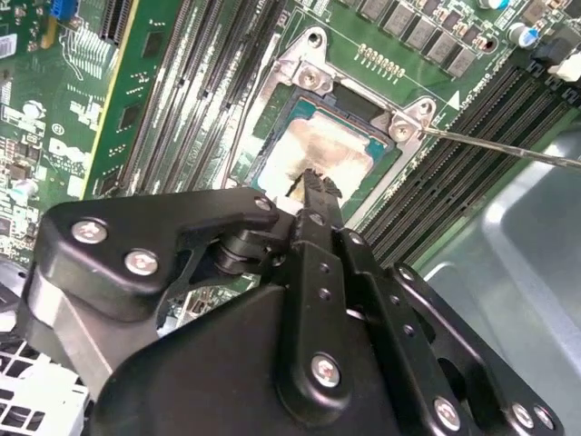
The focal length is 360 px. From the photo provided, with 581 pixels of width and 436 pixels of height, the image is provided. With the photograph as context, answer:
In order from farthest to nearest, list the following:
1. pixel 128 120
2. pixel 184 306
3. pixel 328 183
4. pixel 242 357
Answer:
1. pixel 184 306
2. pixel 328 183
3. pixel 128 120
4. pixel 242 357

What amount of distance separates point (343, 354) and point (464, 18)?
0.437 ft

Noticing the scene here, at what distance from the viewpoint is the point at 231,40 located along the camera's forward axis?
0.454ft

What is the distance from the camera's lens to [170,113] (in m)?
0.154

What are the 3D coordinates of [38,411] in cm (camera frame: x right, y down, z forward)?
(-15.3, 11.9, 21.8)

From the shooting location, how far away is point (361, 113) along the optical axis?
15.5cm

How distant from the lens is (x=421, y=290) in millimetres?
111

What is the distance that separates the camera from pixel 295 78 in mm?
144

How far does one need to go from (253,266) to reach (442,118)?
10.9cm

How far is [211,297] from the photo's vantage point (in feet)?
0.725

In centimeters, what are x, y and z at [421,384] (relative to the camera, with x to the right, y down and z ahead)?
(2.6, 3.3, 6.9)

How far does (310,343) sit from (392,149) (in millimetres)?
121

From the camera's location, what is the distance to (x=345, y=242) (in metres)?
0.119

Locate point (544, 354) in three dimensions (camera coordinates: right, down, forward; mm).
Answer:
(97, 52, 135)

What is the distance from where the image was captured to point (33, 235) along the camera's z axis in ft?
0.646

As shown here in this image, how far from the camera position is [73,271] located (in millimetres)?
63

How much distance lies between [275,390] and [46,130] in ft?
0.529

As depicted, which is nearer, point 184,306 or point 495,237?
point 495,237

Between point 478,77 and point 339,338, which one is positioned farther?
point 478,77

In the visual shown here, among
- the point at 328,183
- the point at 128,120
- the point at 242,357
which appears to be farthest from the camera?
the point at 328,183

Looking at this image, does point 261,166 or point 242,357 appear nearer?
point 242,357

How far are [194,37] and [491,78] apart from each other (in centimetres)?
12.1

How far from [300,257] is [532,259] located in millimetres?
121
